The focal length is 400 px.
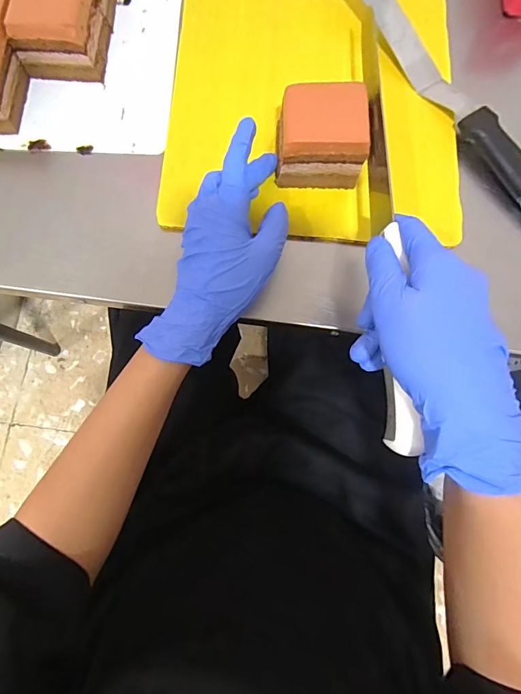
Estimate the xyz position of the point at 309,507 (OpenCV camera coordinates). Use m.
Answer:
(0.043, 0.148, 0.395)

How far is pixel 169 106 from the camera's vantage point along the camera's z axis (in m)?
0.340

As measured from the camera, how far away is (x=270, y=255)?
0.273 m

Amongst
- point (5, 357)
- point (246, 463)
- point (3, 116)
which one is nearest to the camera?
point (3, 116)

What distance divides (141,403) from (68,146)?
0.240 meters

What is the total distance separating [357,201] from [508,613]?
0.282 meters

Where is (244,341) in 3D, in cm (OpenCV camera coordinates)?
(-4.9, -1.8, 105.4)

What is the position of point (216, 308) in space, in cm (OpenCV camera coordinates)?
(-3.1, -2.7, 26.9)

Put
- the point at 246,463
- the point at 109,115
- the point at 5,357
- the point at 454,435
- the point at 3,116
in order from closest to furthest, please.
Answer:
the point at 454,435 < the point at 3,116 < the point at 109,115 < the point at 246,463 < the point at 5,357

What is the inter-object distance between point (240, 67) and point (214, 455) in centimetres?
37.4

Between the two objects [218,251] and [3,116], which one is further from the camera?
[3,116]

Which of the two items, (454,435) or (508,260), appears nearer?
(454,435)

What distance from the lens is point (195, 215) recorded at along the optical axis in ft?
0.910

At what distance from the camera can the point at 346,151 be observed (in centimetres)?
28.9

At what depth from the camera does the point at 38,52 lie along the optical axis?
0.304m

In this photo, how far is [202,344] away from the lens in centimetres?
27.3

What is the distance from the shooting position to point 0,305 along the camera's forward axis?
96.4 cm

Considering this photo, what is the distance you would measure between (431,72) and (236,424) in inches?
15.00

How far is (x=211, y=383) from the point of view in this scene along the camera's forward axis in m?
0.431

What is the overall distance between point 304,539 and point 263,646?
85 millimetres

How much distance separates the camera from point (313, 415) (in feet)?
1.473

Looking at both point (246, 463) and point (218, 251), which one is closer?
point (218, 251)

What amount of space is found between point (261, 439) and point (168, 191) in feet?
0.826
